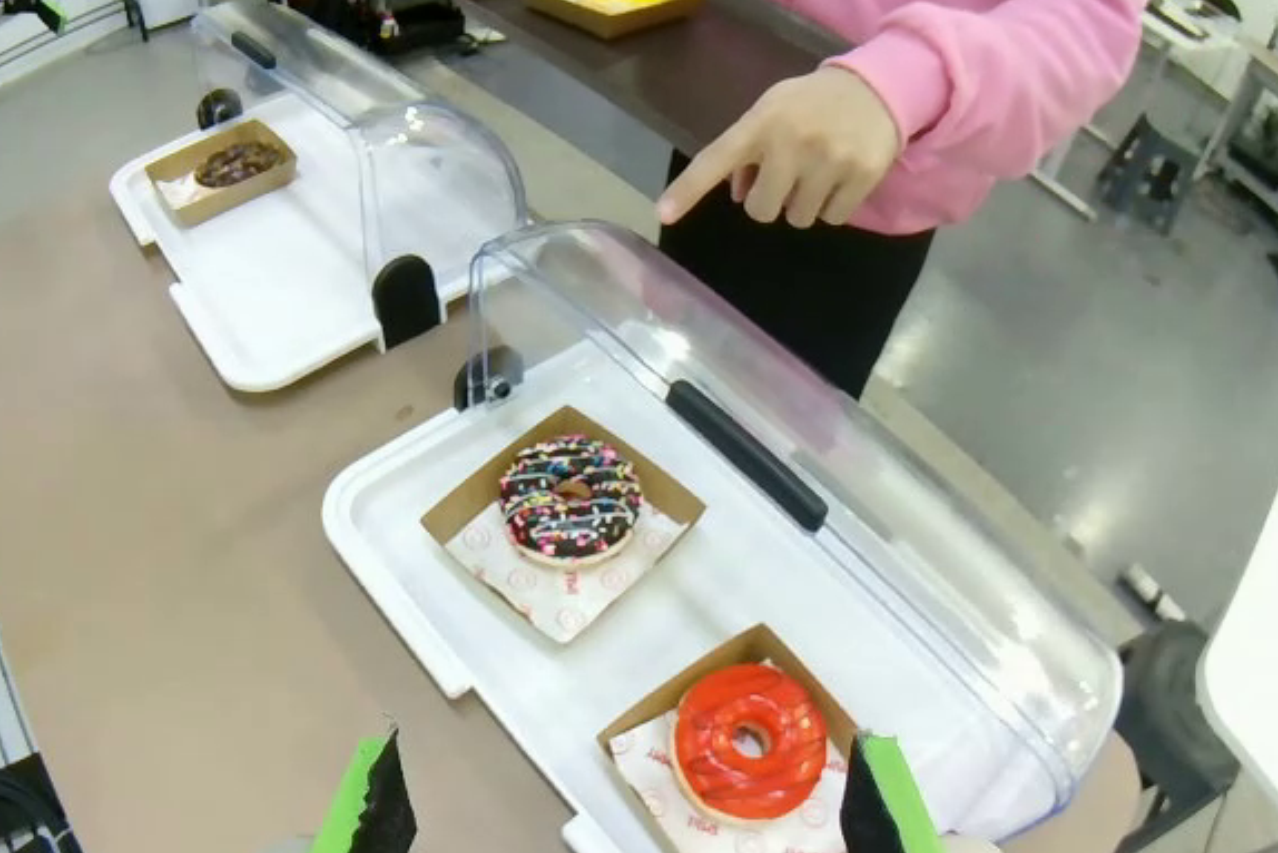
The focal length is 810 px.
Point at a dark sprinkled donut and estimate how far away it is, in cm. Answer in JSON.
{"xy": [571, 493], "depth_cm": 52.2}
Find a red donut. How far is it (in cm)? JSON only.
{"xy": [753, 698], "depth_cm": 45.0}
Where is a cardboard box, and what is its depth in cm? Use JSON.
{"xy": [174, 168], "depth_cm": 73.9}
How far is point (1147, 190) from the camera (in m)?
2.742
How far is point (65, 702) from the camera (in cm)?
44.6
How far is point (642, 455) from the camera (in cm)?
54.7
